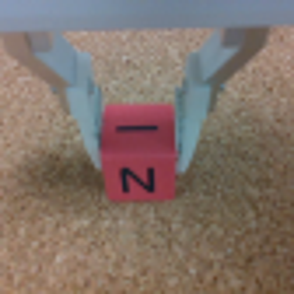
Query: Does the width of the pink block exceed 3 in?
Options: No | Yes
Result: No
Query: Please, the length of the pink block?
Options: 2.5 in | 1.2 in | 1.8 in | 0.9 in
Result: 1.8 in
